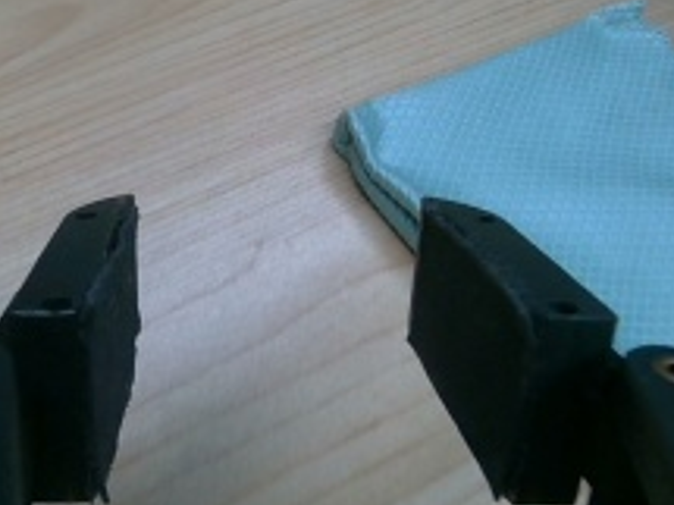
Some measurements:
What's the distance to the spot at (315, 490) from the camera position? It's 0.133 meters away.
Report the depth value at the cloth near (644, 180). 0.204 meters from the camera.
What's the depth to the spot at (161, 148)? It's roughly 0.164 meters from the lens.
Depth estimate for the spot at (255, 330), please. Looks like 0.146 meters.
